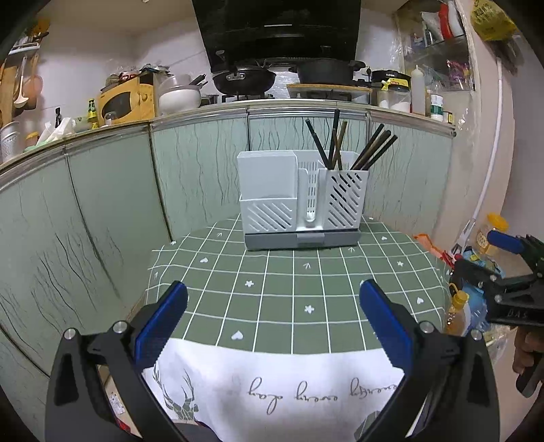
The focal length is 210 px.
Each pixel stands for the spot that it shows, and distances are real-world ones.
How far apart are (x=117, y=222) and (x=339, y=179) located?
0.743 meters

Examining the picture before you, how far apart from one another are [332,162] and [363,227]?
8.95 inches

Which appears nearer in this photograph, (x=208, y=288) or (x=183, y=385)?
(x=183, y=385)

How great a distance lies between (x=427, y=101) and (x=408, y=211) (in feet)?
1.753

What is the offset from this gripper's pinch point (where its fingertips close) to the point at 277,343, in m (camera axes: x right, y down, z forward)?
(0.007, 0.118, 0.111)

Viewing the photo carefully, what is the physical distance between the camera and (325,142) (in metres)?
0.715

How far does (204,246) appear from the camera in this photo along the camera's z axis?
43.1 cm

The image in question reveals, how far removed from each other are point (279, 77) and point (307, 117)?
0.674 m

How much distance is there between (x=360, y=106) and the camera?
0.628m

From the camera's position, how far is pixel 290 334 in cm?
25.2

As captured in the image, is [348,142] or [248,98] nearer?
[348,142]

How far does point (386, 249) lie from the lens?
407 mm

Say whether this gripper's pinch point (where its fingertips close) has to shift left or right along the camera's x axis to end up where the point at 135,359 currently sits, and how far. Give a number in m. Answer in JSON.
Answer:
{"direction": "left", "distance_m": 0.049}

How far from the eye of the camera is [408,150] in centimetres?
66.1

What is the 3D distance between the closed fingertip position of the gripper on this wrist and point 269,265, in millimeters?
249

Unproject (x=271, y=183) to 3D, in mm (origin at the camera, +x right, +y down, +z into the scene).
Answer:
(-1, -78, 375)

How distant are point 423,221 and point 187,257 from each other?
970mm

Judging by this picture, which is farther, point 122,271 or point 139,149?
point 139,149

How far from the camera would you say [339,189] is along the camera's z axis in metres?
0.364

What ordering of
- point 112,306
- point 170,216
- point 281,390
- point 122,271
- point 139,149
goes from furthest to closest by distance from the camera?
point 170,216, point 139,149, point 122,271, point 112,306, point 281,390

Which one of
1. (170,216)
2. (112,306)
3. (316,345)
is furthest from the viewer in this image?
(170,216)

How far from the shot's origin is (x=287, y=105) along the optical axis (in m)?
0.666

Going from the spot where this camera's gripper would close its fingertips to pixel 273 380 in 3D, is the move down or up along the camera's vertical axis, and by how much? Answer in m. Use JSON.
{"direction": "down", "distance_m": 0.142}

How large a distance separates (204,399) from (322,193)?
371mm

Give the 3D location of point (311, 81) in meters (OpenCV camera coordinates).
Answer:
(0.190, -0.690, 0.814)

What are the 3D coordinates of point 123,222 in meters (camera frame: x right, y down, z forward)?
(-0.566, -0.013, 0.653)

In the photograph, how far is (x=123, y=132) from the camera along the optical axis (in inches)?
23.23
